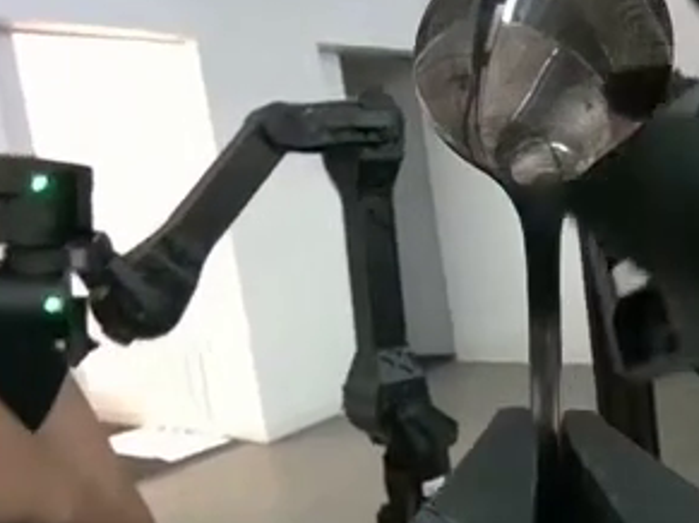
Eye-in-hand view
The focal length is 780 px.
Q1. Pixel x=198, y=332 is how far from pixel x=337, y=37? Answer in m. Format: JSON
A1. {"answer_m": 1.69}

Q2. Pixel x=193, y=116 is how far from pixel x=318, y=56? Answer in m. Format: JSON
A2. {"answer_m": 0.74}

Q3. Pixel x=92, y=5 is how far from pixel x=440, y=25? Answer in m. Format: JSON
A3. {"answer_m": 3.66}

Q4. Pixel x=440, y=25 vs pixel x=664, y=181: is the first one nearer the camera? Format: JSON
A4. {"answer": true}

